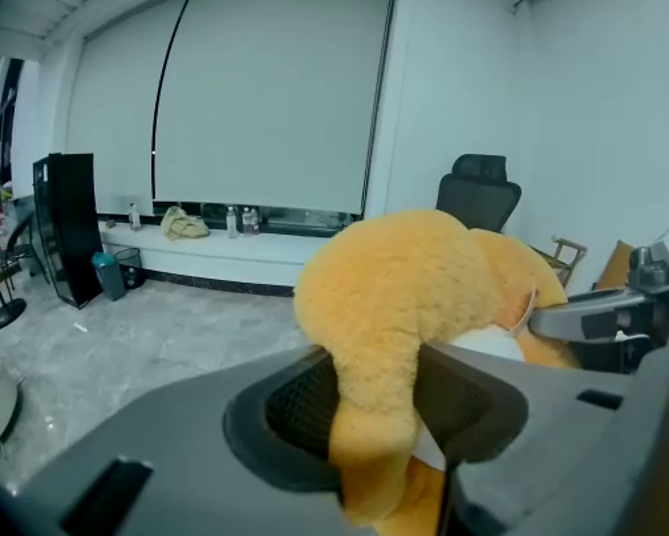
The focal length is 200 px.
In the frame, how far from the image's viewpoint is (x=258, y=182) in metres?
1.288

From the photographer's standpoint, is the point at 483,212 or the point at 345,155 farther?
the point at 345,155

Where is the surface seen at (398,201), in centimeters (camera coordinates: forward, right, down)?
(114.2, 39.0, -41.3)

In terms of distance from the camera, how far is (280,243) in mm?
1406

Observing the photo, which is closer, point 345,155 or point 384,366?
point 384,366

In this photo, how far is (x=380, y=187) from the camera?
43.96 inches

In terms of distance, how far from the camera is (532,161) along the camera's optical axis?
31.36 inches

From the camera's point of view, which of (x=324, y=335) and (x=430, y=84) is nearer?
(x=324, y=335)

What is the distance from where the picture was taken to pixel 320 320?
0.104m

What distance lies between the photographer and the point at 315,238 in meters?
1.525

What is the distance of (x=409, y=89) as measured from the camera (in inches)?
33.35

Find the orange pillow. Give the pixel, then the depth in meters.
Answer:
[394, 296], 0.096 meters

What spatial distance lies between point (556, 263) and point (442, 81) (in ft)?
4.000

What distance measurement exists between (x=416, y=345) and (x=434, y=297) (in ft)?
0.088

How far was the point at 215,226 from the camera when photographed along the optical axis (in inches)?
58.11

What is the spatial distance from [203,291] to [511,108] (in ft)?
8.426

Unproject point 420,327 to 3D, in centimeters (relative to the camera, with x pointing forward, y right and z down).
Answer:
(9.6, 4.3, 3.1)

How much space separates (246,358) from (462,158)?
160.9 cm
